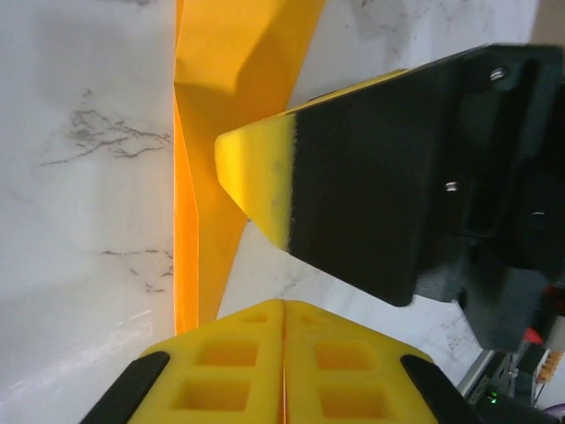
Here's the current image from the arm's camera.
Operator: Compute the norm of the vector from the spot at pixel (x=133, y=221) to the paper at (x=239, y=53). Roughly is fine.
Robot: 0.07m
Operator: What's the depth of the paper at (x=239, y=53) in this frame? Roughly is fine.
Robot: 0.12m
Operator: Depth reading at the spot at pixel (x=296, y=44)? Roughly is fine.
Robot: 0.14m
